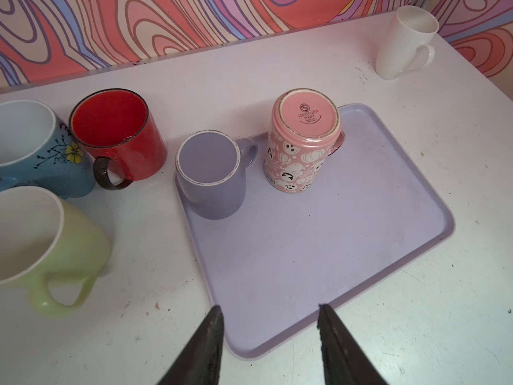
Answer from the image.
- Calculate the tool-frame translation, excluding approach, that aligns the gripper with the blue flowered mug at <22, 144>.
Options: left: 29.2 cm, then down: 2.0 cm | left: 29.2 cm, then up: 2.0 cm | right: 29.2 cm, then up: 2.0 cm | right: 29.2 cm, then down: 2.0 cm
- left: 29.2 cm, then up: 2.0 cm
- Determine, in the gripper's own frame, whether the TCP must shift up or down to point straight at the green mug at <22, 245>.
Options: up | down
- down
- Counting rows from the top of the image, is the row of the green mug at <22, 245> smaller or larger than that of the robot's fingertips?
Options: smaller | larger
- smaller
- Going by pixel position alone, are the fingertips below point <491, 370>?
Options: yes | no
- no
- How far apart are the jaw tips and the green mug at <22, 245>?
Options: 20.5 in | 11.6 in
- 11.6 in
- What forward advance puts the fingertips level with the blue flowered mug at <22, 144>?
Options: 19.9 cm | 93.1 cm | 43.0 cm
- 19.9 cm
